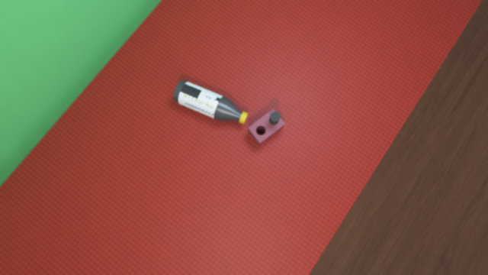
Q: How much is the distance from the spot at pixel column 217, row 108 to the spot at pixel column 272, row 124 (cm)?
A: 14
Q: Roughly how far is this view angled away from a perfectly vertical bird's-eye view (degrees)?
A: 10
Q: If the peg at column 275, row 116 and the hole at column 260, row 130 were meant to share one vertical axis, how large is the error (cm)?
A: 4
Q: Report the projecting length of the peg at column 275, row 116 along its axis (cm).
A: 4
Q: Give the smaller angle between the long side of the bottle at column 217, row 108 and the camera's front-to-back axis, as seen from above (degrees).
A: 64
